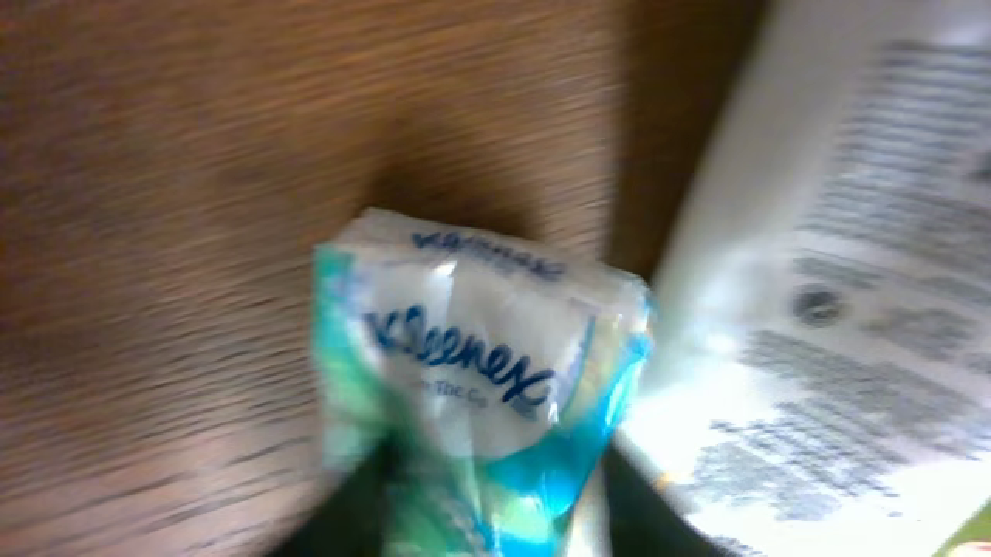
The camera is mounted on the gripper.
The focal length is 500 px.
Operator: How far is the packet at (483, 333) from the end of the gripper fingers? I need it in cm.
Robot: 3.5 cm
